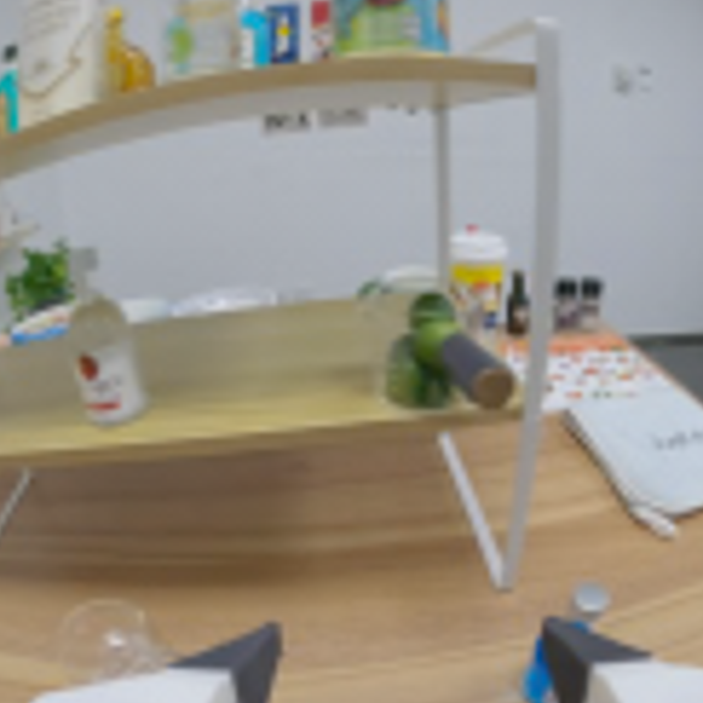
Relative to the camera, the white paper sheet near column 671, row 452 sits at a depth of 16.2 inches.
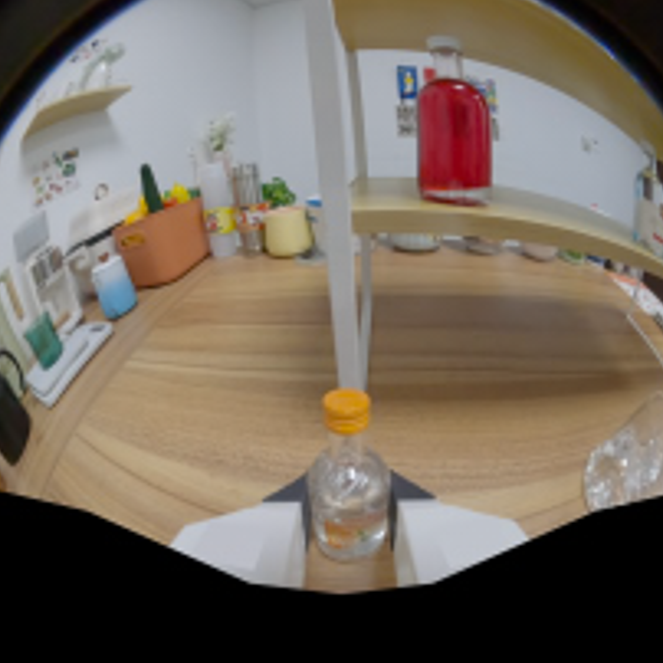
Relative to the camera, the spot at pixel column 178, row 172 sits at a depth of 36.6 inches.
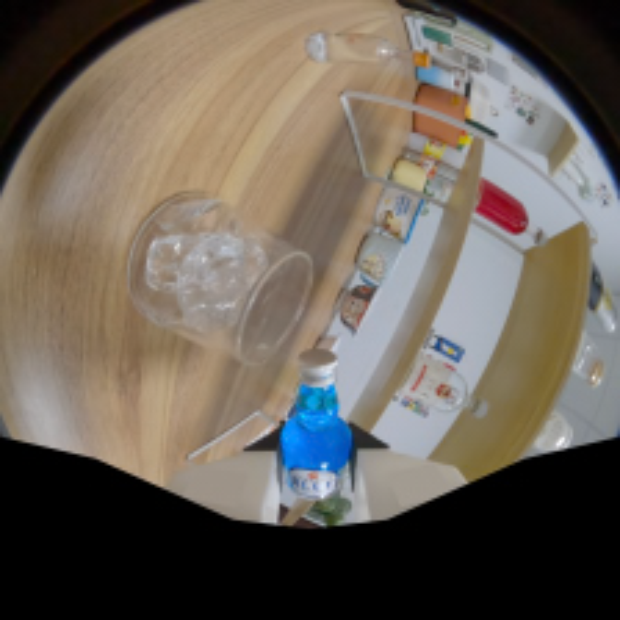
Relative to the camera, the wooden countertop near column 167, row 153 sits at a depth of 3.4 inches.
